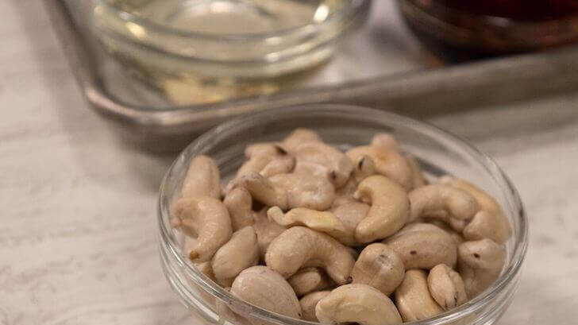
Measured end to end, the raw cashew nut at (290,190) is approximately 2.9 centimeters.
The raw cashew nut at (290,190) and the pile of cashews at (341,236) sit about 2.2 centimeters from each other.
